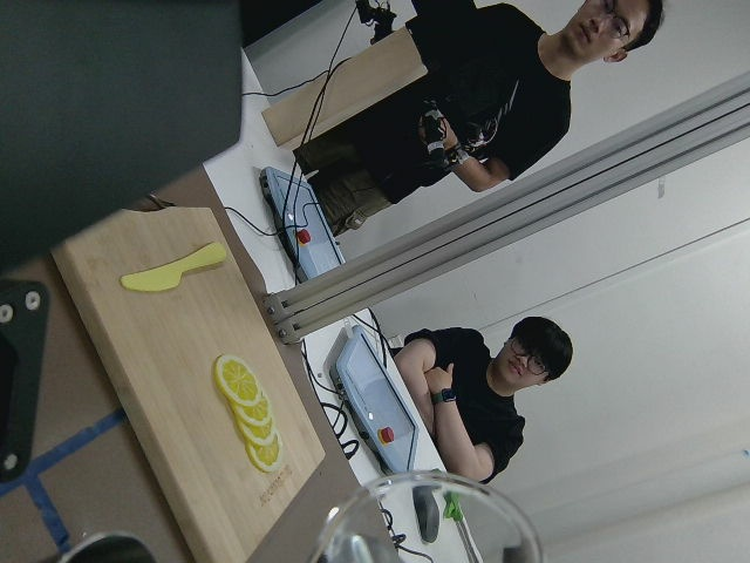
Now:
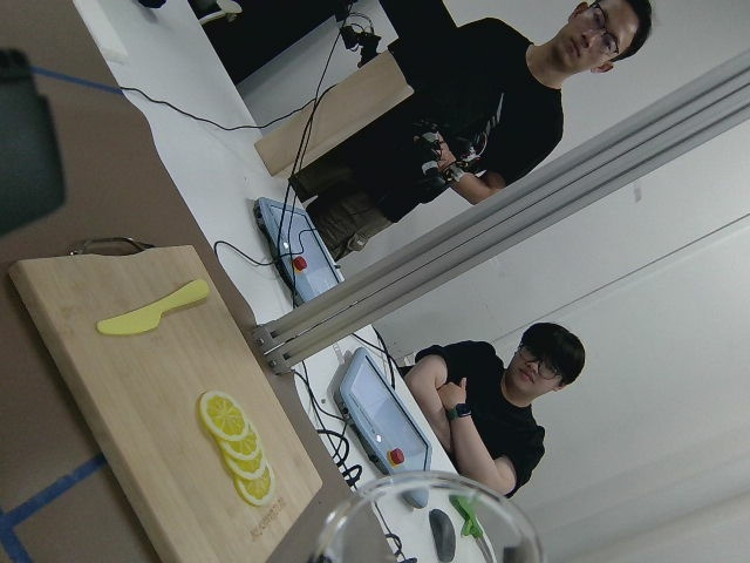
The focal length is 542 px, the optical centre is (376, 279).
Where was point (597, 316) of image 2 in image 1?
[582, 312]
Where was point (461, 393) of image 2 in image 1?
[447, 378]
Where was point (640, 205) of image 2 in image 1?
[634, 206]
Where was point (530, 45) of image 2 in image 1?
[542, 34]
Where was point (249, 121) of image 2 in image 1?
[256, 88]
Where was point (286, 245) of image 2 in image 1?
[291, 217]
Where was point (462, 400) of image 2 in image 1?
[448, 385]
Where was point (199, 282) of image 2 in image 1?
[216, 245]
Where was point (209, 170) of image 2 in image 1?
hidden
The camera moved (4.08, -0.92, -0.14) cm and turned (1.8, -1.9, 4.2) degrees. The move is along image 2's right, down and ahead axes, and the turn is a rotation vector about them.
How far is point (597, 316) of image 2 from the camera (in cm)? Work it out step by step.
Same point in image 1: (582, 312)
Lens distortion: small
Corrected for the turn = (582, 312) rotated by (-1.8, 1.9, -4.2) degrees = (606, 314)
Disparity in x = 606 - 597 = 9 px, too small to triangulate
Depth by eye ≈ 243.7 cm
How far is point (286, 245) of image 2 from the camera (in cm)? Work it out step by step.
Same point in image 1: (291, 217)
Lens distortion: small
Corrected for the turn = (291, 217) rotated by (-1.8, 1.9, -4.2) degrees = (306, 240)
Disparity in x = 306 - 286 = 20 px
Pixels from centre = 306 - 376 = -70 px
Depth = (focal length × move right - pixels from centre × move ahead) / disparity = (542 × 4.08 - (-70) × (-0.14)) / 20 = (2211.36 - 9.8) / 20 = 2201.56 / 20 = 110.1 cm
